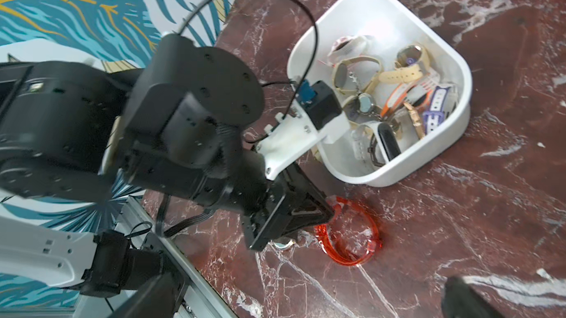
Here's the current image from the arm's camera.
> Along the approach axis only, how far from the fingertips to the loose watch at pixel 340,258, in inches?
For the fingertips to be even with the loose watch at pixel 340,258, the arm must advance 6.4 in.
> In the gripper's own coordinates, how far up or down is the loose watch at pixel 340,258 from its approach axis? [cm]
The up/down offset of the loose watch at pixel 340,258 from the tool axis, in gripper coordinates, is 17.5 cm down.
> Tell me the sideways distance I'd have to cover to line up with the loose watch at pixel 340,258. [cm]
The sideways correction needed to align the end effector with the loose watch at pixel 340,258 is 4.3 cm to the right.
